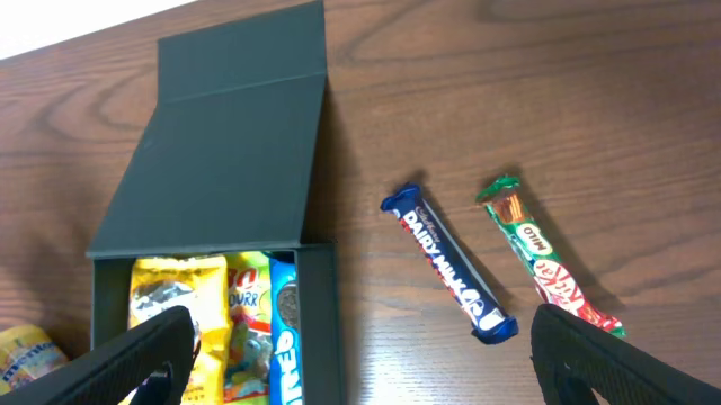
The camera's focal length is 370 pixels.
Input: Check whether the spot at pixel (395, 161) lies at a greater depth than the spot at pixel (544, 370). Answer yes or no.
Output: yes
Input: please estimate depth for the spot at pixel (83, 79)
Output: Estimated at 44.0 cm.
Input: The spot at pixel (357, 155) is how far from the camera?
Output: Its depth is about 34.1 cm.
